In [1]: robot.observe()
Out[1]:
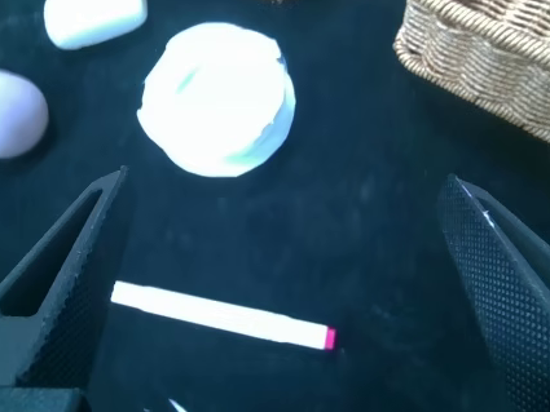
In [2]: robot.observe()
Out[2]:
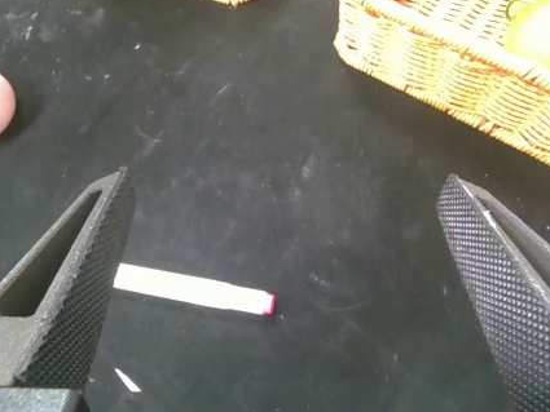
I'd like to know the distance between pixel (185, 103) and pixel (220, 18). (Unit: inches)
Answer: 3.3
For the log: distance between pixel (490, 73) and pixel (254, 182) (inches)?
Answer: 6.2
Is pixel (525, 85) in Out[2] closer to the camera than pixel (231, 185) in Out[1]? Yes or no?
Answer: yes
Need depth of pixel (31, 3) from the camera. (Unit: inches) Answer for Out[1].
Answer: 14.6
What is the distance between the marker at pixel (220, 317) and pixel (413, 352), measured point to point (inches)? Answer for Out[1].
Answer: 4.6
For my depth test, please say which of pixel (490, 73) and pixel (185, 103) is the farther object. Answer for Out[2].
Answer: pixel (185, 103)
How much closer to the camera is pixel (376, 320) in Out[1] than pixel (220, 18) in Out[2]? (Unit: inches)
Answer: 3.8
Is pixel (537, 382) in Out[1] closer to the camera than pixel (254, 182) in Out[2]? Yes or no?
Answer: yes
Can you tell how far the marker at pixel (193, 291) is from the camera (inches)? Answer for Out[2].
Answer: 10.4
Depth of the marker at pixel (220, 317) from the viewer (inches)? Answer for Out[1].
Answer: 10.3
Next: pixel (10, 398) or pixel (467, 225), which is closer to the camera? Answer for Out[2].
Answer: pixel (10, 398)
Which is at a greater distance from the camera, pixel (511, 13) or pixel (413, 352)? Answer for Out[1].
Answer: pixel (511, 13)
